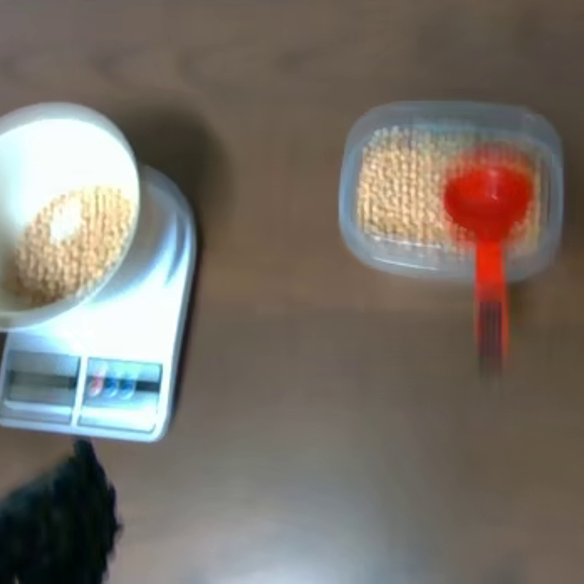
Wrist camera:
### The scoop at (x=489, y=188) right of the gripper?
yes

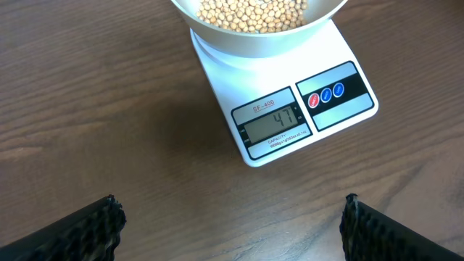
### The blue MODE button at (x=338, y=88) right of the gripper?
yes

